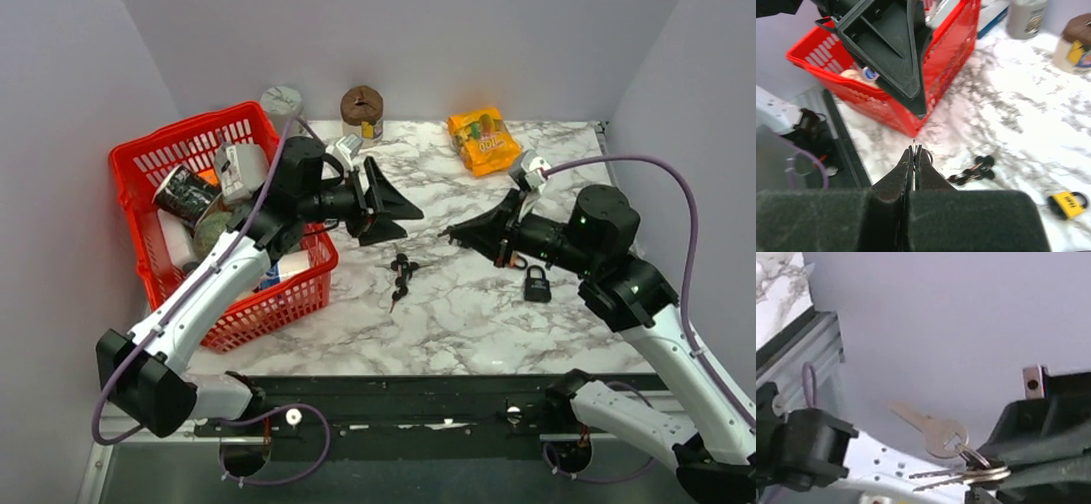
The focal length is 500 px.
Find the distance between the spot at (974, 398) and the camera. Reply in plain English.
It's roughly 82.4 centimeters from the lens.
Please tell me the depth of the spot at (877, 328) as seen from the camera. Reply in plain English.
Looks like 81.0 centimeters.
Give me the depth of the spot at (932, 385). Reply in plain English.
Around 83.4 centimeters.
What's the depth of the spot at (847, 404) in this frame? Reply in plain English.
90.0 centimeters or so.
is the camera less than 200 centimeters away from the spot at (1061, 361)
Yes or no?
Yes
